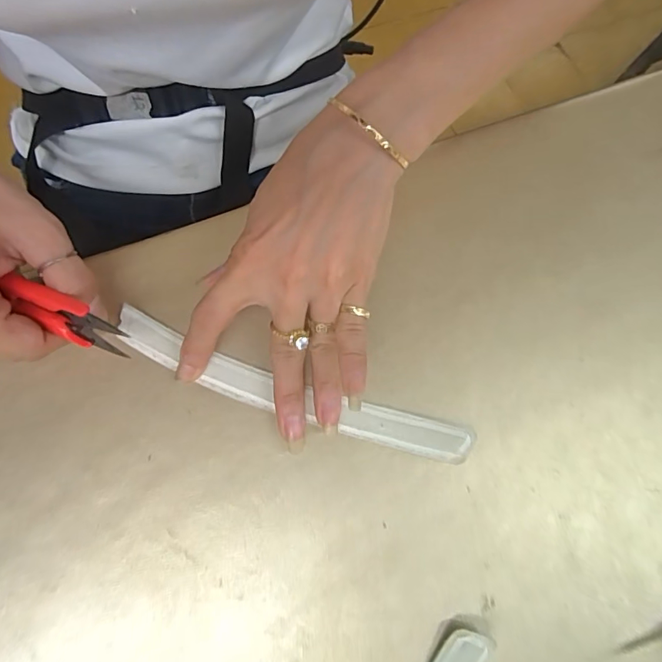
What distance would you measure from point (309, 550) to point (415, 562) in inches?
2.00

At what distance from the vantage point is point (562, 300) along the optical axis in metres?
0.278

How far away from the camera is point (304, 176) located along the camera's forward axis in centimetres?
21.2

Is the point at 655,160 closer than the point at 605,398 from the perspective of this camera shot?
No

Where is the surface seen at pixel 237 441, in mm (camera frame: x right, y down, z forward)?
(-50, 53, 247)

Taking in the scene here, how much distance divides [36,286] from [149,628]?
166 millimetres

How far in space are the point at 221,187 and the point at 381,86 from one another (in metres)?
0.161

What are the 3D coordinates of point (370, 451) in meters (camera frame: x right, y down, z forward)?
(0.018, 0.058, 0.252)

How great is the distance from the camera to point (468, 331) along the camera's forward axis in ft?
0.875

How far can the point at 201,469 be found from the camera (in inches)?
9.54

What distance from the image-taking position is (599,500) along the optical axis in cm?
25.8

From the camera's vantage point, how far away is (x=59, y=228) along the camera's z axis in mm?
212

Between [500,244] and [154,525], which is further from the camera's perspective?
[500,244]

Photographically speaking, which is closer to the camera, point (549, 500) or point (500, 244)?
point (549, 500)

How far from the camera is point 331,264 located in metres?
0.215

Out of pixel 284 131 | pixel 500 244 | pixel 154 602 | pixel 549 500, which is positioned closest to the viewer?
pixel 154 602

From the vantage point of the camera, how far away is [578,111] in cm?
30.6

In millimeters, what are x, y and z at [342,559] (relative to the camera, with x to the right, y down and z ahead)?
(3, 105, 243)

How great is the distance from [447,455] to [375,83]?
186 mm

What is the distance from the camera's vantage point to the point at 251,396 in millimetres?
250

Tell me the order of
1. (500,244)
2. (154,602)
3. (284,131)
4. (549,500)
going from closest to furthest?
1. (154,602)
2. (549,500)
3. (500,244)
4. (284,131)

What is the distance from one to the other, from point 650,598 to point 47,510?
0.288 meters

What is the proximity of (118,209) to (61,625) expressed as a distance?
0.842 feet
